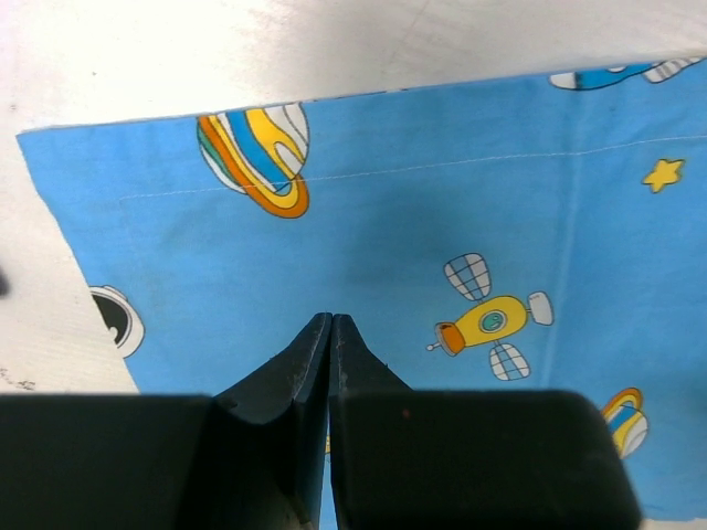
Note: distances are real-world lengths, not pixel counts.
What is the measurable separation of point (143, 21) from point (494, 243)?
0.139 meters

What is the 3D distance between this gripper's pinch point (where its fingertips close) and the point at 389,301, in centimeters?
3.6

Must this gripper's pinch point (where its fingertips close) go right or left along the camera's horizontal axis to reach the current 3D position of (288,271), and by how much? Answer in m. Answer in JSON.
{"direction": "left", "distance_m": 0.018}

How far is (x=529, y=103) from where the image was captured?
0.457ft

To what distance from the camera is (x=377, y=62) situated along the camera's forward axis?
0.135 metres

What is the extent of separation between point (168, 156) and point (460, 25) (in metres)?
0.104

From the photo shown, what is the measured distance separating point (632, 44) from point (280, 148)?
0.116m

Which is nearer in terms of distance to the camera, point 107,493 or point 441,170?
point 107,493

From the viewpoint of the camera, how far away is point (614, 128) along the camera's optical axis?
0.470ft

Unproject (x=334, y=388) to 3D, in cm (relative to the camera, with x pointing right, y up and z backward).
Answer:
(-0.3, -2.3, -8.4)

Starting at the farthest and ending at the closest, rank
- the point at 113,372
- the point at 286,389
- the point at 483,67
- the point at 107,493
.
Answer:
the point at 113,372
the point at 483,67
the point at 286,389
the point at 107,493

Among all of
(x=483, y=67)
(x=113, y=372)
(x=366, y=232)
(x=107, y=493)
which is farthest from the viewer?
(x=113, y=372)

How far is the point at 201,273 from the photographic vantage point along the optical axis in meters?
0.172

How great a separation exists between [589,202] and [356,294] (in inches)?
3.69

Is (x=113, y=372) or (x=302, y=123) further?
(x=113, y=372)

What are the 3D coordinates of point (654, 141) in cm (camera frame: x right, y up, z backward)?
(10.4, 4.4, -14.6)

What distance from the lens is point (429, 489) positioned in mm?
30

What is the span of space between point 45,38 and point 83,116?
0.023 metres

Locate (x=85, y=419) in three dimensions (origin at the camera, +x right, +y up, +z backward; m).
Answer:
(-0.020, -0.011, -0.033)

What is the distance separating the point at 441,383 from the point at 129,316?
0.463ft

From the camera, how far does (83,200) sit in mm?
157

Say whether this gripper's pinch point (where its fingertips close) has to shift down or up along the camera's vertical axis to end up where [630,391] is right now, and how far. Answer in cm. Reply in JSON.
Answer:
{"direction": "down", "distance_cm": 4.0}

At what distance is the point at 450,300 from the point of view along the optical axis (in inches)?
6.99

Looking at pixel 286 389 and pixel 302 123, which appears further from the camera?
pixel 302 123

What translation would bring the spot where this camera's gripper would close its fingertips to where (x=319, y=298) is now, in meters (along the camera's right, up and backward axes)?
(-0.007, 0.006, -0.028)

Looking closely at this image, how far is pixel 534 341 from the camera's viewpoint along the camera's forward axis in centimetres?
18.8

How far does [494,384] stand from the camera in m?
0.201
